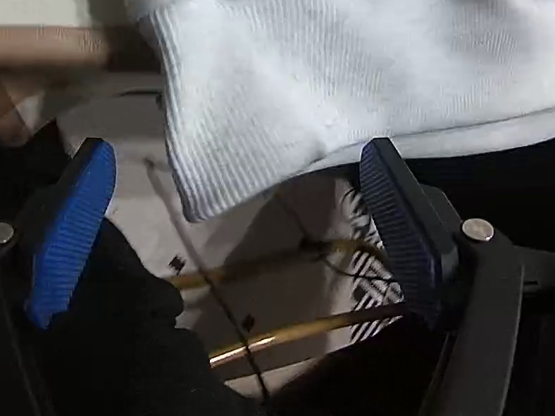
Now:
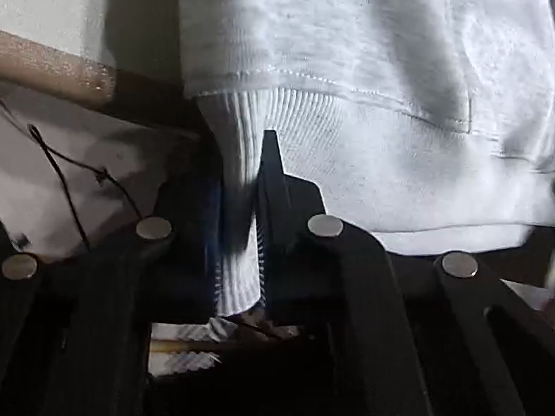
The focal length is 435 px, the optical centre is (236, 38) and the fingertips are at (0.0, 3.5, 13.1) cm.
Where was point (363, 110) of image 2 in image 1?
out of view
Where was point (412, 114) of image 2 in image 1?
out of view
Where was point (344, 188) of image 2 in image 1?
[386, 85]
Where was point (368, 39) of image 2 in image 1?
out of view
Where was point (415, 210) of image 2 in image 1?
[491, 95]
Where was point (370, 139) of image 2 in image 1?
[394, 27]
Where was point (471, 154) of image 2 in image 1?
[536, 17]
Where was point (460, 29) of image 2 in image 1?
out of view
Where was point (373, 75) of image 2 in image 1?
out of view
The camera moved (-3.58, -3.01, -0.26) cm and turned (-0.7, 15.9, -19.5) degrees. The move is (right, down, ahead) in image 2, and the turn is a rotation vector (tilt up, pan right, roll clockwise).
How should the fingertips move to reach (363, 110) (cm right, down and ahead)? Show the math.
Match in image 1: out of view, so can't triangulate
Depth by eye ~ 14.1 cm
Right of the camera ~ 4.3 cm
Down from the camera ~ 2.5 cm
From the fingertips = (right, down, depth) - fingertips = (4.3, 2.5, 14.1) - (0.0, 3.5, 13.1) = (4.3, -1.0, 1.0) cm
Between the fingers? maybe
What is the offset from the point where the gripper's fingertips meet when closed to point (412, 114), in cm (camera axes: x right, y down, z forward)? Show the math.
Match in image 1: out of view, so can't triangulate
Depth by eye ~ 15.5 cm
Right of the camera ~ 6.7 cm
Down from the camera ~ 2.9 cm
From the fingertips = (right, down, depth) - fingertips = (6.7, 2.9, 15.5) - (0.0, 3.5, 13.1) = (6.7, -0.6, 2.4) cm
Between the fingers? no
